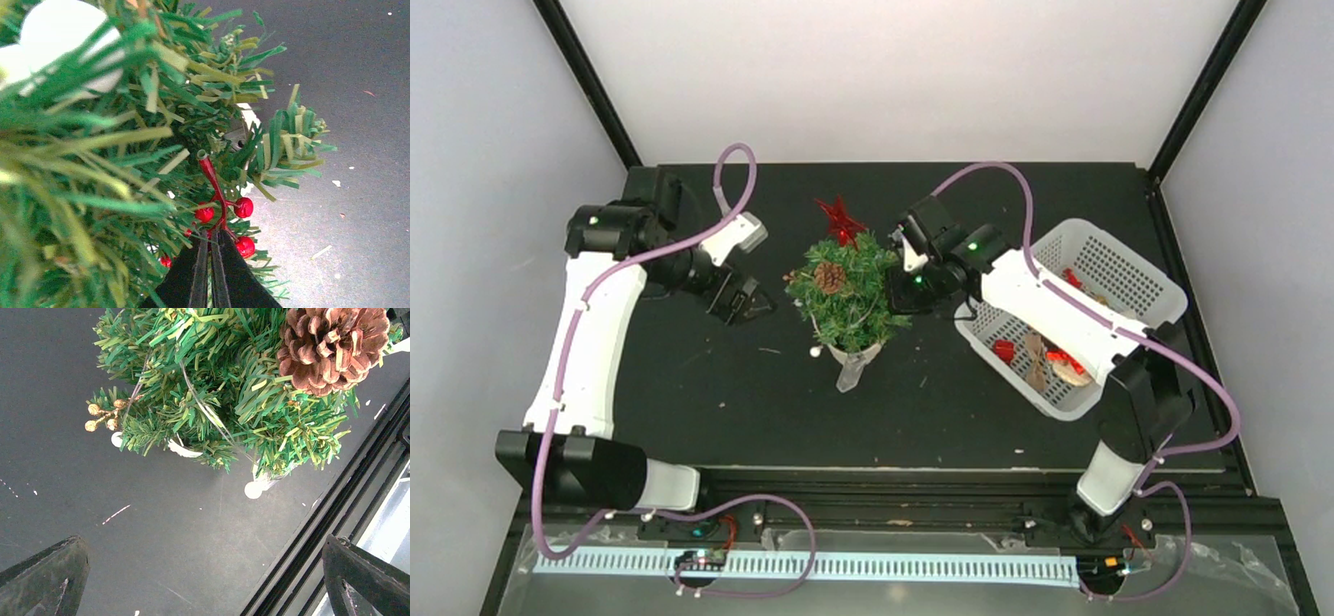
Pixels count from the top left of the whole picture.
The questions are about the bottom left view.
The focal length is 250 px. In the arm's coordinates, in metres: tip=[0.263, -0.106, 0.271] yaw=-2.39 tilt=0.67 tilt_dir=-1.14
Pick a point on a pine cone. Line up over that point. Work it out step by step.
Pine cone: at (333, 346)
Going straight down, the gripper lands at: (161, 522)
Error right in the image ≈ 0.045 m
Error up in the image ≈ 0.079 m
Image right, in the arm's axes = (cos(yaw), sin(yaw)) = (cos(-2.39), sin(-2.39)) = (-0.731, -0.683)
Image up, in the arm's axes = (-sin(yaw), cos(yaw)) = (0.683, -0.731)
Move = error right * image right + error up * image up = 0.045 * (-0.731, -0.683) + 0.079 * (0.683, -0.731) = (0.021, -0.088) m
Target = tip + move = (0.263, -0.106) + (0.021, -0.088) = (0.284, -0.194) m
Distance to move = sqrt(0.021^2 + (-0.088)^2) = 0.090 m
Lined up before the move (within 0.02 m)? 0.090 >= 0.02, so no
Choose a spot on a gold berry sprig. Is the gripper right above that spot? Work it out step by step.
Gold berry sprig: at (102, 418)
Going straight down, the gripper lands at: (161, 522)
Error right in the image ≈ -0.059 m
Error up in the image ≈ 0.086 m
Image right, in the arm's axes = (cos(yaw), sin(yaw)) = (cos(-2.39), sin(-2.39)) = (-0.731, -0.683)
Image up, in the arm's axes = (-sin(yaw), cos(yaw)) = (0.683, -0.731)
Move = error right * image right + error up * image up = -0.059 * (-0.731, -0.683) + 0.086 * (0.683, -0.731) = (0.102, -0.023) m
Target = tip + move = (0.263, -0.106) + (0.102, -0.023) = (0.365, -0.129) m
Distance to move = sqrt(0.102^2 + (-0.023)^2) = 0.105 m
Lined up (within 0.02 m)? 0.105 >= 0.02, so no
